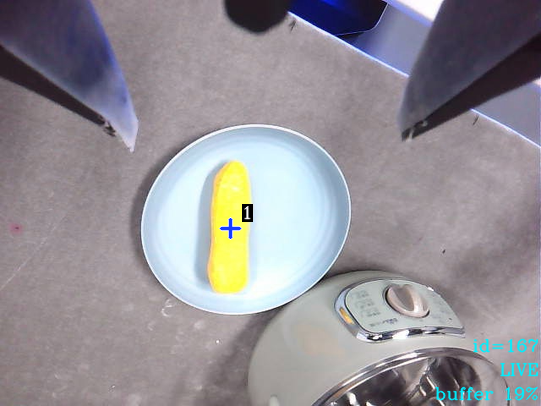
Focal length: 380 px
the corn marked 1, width ~3.5 centimetres.
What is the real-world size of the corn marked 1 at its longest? ~12.7 centimetres.
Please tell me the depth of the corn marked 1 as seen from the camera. ~34.1 centimetres.
